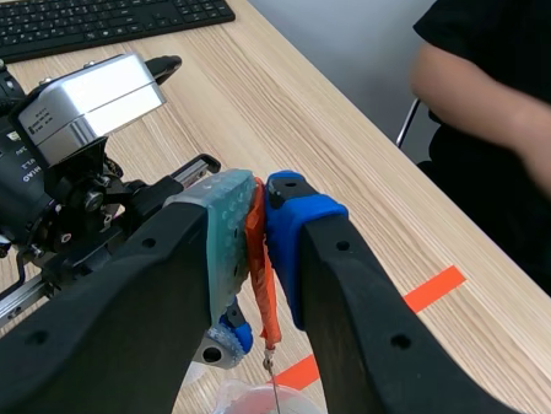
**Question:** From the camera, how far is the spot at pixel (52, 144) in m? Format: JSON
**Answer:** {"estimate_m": 0.218}

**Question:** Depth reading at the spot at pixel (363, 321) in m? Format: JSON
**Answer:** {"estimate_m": 0.070}

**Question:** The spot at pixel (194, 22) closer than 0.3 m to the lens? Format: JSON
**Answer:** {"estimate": false}

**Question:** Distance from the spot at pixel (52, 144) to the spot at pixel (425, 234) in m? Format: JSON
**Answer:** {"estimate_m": 0.405}

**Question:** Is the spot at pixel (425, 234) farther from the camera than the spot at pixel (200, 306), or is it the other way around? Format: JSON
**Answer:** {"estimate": "spot at pixel (425, 234)"}

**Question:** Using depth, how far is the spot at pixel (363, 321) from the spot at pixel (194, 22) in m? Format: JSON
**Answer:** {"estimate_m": 0.711}

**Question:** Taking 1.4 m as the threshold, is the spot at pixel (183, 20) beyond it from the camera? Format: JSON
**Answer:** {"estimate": false}

